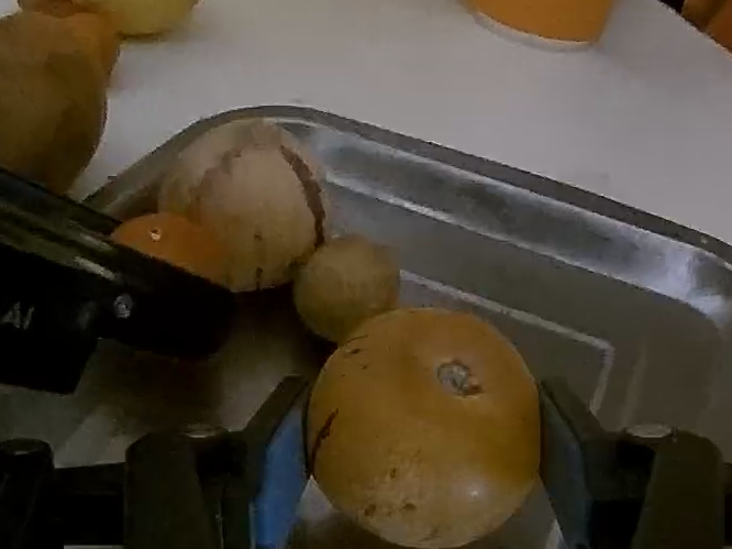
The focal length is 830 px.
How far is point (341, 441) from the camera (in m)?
0.119
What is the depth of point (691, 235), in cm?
25.2
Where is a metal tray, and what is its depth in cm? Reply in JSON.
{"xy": [663, 327], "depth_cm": 23.4}
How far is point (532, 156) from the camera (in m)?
0.317
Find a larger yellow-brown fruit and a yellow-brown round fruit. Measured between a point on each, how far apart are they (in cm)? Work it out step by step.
Larger yellow-brown fruit: at (21, 94), depth ≈ 20.1 cm
Yellow-brown round fruit: at (424, 412), depth ≈ 11.7 cm
Difference in the image plane ≈ 12.3 cm
Depth difference = 20.1 - 11.7 = 8.4 cm
Straight-line distance = sqrt(difference in the image plane^2 + depth difference^2) = sqrt(12.3^2 + 8.4^2) = 14.9 cm
